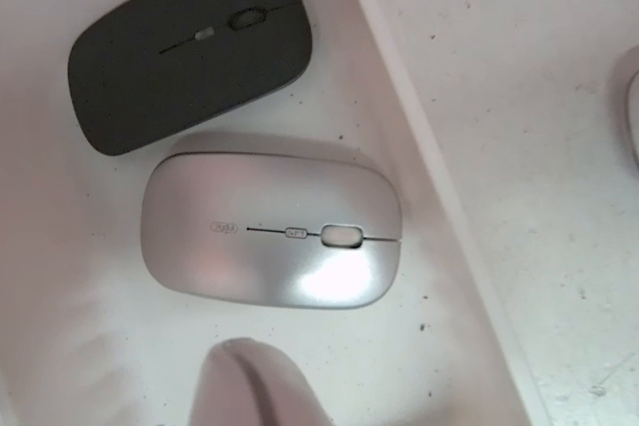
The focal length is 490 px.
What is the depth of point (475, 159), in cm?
20.7
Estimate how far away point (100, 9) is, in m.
0.211
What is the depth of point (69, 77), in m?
0.220
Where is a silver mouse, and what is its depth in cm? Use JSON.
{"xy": [263, 231], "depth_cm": 19.4}
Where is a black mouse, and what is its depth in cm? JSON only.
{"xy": [210, 39], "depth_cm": 20.3}
